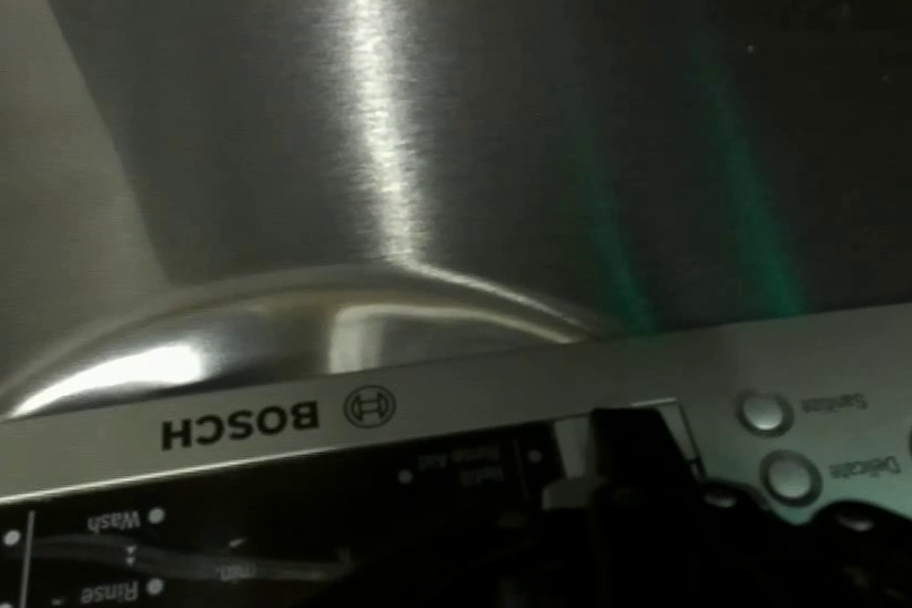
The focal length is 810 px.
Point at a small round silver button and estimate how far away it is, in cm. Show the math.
Pixel: (787, 472)
Edge pixels: (762, 478), (819, 478)
Apparent span = 819 - 762 = 57 px
True span ~ 1.2 cm
Depth = focal length * true span / apparent span = 810 * 1.2 / 57 = 17.1 cm
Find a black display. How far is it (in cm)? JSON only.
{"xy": [137, 571], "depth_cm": 16.3}
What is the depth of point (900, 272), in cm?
23.5
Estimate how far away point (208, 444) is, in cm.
17.6
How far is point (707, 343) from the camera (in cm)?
19.4
